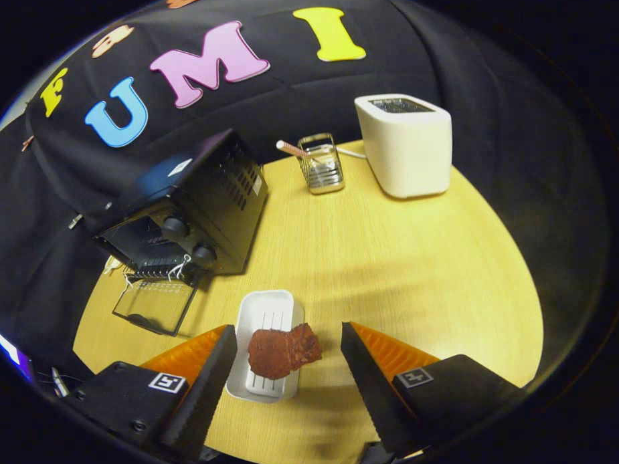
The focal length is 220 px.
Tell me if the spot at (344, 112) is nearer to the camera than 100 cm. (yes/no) Yes.
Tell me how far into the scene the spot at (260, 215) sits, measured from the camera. 45.2 cm.
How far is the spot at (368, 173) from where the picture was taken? 45.2 cm.
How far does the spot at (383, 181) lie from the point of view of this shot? 36.2 cm.
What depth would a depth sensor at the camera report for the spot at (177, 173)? 25.1 cm.
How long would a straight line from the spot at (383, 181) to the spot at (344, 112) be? 42.5 cm.
